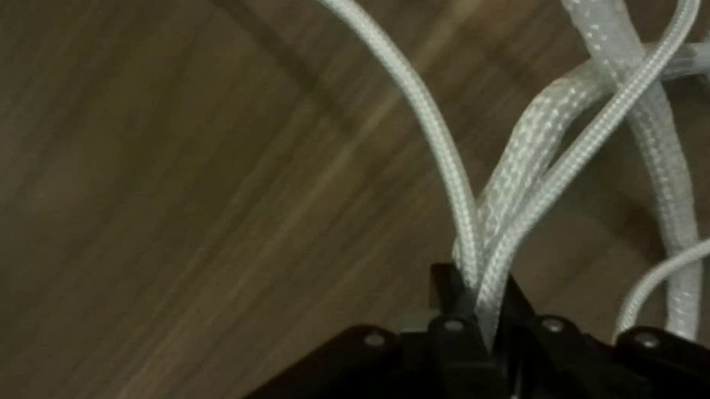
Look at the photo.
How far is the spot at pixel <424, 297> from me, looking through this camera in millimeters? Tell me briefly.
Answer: 250 mm from the camera.
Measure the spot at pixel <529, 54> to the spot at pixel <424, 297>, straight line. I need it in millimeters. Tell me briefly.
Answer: Straight line: 112 mm.
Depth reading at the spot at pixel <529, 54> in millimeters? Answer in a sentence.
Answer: It's roughly 230 mm from the lens.
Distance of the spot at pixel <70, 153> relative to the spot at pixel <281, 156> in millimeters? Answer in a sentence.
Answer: I get 81 mm.
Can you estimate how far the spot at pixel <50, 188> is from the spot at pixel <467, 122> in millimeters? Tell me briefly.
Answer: 169 mm or so.
